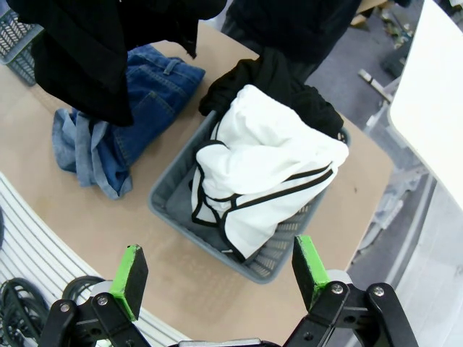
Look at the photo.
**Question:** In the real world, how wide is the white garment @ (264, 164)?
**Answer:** That'd be about 18.1cm.

